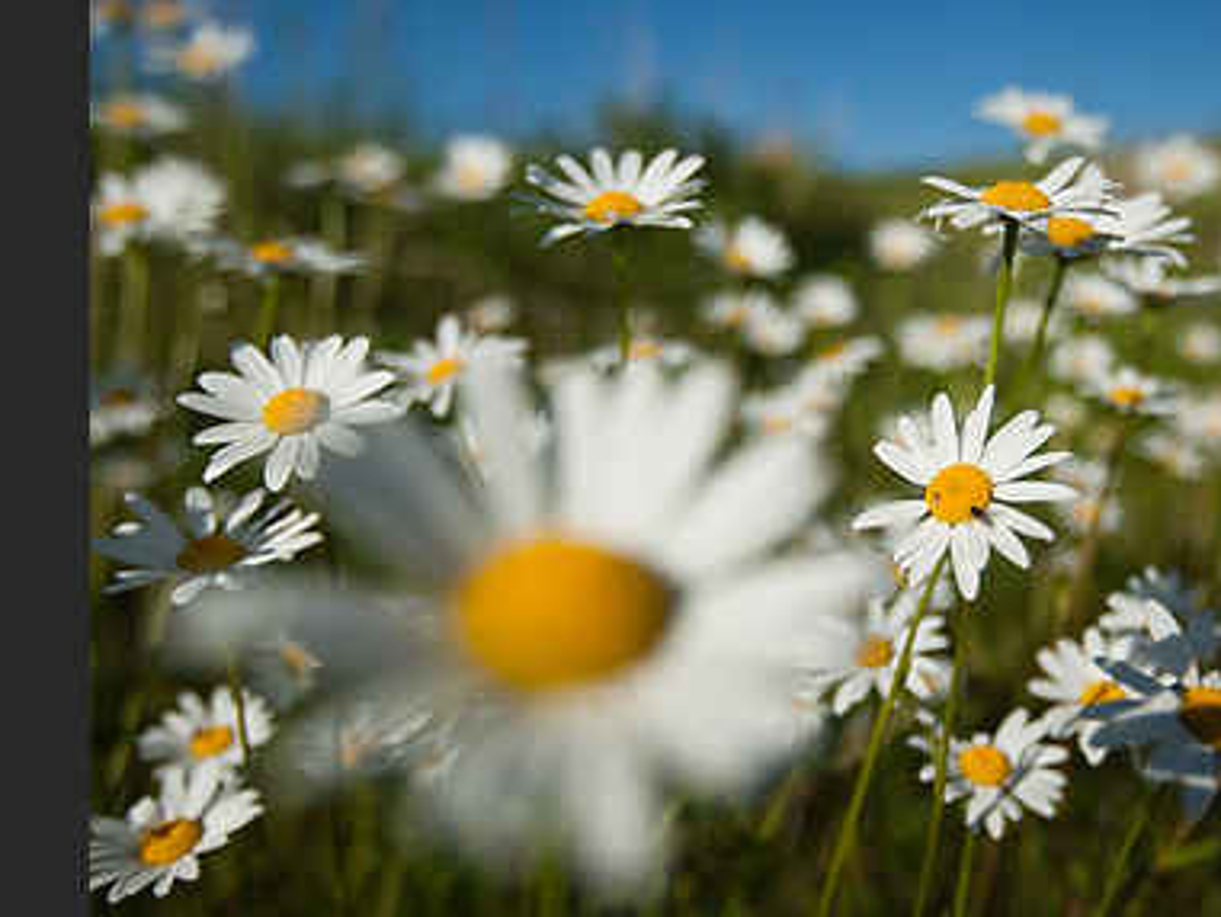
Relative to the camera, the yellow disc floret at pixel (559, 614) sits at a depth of 3.0 inches.
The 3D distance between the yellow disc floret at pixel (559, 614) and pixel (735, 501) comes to 0.6 inches.
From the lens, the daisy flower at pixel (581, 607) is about 3.0 inches away.
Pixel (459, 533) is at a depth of 3.2 inches.
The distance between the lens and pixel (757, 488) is 3.1 inches.
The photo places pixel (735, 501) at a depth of 3.2 inches.
